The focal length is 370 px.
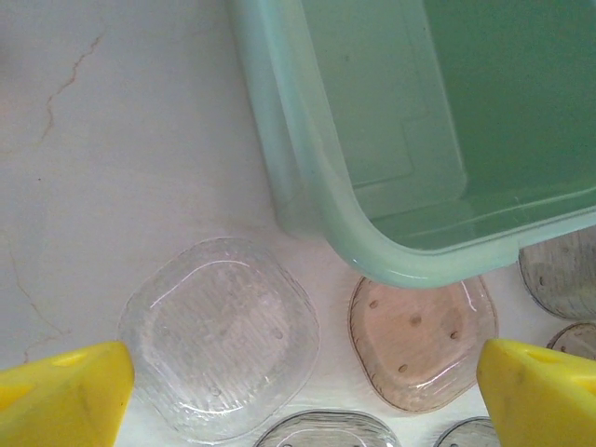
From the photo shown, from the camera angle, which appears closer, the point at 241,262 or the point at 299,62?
the point at 299,62

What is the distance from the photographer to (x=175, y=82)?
30.5 cm

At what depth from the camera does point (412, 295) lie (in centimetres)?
34.5

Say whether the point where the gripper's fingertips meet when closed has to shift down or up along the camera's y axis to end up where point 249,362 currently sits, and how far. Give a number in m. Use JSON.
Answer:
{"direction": "down", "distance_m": 0.080}

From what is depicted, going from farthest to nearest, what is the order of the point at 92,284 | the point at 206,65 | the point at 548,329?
the point at 548,329 > the point at 206,65 > the point at 92,284

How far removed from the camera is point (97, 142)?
285 mm

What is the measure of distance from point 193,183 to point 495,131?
10.72 inches

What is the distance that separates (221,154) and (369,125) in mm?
142

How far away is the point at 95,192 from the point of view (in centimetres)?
28.1

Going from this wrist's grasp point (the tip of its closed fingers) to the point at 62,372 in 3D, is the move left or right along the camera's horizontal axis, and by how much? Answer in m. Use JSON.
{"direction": "left", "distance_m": 0.050}

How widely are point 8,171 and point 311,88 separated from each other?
257 millimetres

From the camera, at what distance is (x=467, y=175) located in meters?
0.37

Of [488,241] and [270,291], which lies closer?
[488,241]

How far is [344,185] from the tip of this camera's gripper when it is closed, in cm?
6.3

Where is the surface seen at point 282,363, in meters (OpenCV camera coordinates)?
(-0.013, 0.119, 0.308)

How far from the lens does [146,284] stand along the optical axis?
0.936 ft

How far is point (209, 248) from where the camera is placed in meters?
0.30

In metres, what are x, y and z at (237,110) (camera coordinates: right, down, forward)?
(-0.053, -0.097, 0.316)

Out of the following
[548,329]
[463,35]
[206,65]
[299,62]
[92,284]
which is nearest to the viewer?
[299,62]

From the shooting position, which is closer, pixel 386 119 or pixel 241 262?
pixel 241 262

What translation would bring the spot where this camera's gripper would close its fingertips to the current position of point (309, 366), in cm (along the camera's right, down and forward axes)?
(0.8, 8.8, 22.0)

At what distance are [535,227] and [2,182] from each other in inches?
13.31

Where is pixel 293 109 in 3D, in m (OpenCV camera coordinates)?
(-0.002, -0.042, 0.134)

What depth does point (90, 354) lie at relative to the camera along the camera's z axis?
0.08 metres

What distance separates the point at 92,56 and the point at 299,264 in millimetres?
238

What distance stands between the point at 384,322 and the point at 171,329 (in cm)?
18.5

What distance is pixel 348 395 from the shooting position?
12.62 inches
